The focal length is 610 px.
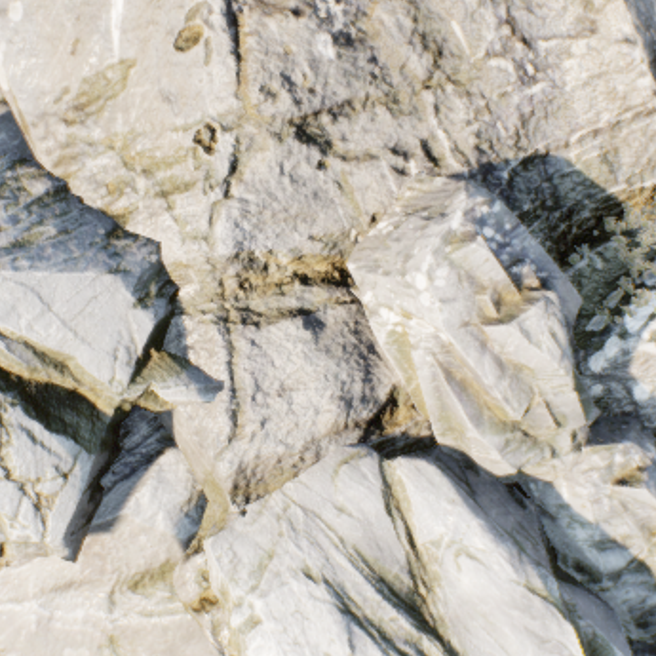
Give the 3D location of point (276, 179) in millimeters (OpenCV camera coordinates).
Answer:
(-783, -2190, 8748)

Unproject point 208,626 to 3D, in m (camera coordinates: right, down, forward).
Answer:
(-1.89, 4.54, 9.53)

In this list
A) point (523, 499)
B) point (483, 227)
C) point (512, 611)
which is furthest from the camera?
point (523, 499)

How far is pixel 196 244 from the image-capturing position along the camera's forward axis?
28.4 feet

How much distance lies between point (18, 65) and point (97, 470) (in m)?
6.43

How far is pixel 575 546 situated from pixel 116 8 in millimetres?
10586

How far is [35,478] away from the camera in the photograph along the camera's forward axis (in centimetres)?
826

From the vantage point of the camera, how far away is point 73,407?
8.63 m

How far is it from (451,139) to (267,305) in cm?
372

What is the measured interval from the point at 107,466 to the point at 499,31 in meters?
8.77

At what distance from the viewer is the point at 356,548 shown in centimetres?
915

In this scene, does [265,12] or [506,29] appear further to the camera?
[506,29]

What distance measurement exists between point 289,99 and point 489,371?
4720 millimetres

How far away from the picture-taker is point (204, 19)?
833 cm

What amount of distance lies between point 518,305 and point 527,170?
8.47ft

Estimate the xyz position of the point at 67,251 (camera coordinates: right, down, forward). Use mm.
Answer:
(-3735, -1092, 8219)

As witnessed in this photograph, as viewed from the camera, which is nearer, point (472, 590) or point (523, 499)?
point (472, 590)

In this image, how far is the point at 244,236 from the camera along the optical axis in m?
8.71

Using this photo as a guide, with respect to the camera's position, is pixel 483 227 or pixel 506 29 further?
pixel 506 29

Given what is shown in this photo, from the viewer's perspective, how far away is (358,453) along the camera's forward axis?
9.34m

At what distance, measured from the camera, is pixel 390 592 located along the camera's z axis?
29.7 ft

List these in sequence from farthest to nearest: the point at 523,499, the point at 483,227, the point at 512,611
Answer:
the point at 523,499 > the point at 512,611 > the point at 483,227

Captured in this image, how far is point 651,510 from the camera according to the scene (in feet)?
30.9
